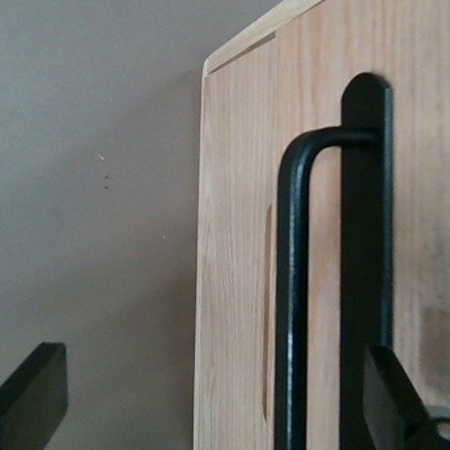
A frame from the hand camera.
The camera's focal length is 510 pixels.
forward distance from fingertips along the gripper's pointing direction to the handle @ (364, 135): 0.6 centimetres
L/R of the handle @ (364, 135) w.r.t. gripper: right
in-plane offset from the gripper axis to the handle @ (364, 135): 4.8 centimetres right, 6.2 centimetres up
